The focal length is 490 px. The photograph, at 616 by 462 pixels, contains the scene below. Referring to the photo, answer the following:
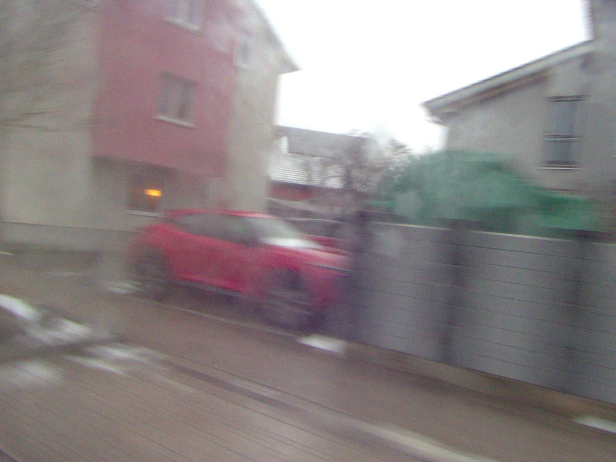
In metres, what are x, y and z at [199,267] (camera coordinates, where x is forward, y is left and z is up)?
(7.69, 1.69, -0.55)

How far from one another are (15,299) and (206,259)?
101 inches

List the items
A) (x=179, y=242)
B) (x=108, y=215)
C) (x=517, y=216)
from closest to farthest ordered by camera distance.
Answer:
(x=517, y=216) → (x=179, y=242) → (x=108, y=215)

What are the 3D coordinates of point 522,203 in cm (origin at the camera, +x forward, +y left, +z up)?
(559, -251, 31)

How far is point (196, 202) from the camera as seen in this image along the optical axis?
1691 cm

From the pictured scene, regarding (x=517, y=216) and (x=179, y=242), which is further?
(x=179, y=242)

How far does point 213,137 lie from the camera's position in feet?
51.2

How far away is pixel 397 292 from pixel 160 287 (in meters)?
4.34

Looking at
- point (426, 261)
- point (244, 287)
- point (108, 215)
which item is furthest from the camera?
point (108, 215)

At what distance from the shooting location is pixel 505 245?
472 cm

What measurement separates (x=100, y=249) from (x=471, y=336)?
41.7 ft

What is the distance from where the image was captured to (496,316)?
186 inches

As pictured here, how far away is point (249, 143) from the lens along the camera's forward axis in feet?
59.6

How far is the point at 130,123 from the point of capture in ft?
45.2

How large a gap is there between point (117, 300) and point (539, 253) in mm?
6301

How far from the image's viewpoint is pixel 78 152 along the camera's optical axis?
14241mm

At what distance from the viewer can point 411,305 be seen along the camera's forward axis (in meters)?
5.24

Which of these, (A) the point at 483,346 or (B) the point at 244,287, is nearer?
(A) the point at 483,346

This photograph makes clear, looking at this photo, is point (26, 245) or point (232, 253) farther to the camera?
point (26, 245)

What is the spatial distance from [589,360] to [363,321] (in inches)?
89.9

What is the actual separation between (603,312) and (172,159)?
1270 cm

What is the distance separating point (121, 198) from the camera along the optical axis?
15.1 m

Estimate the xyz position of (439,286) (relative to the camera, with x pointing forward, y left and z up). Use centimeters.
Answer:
(502, -137, -56)
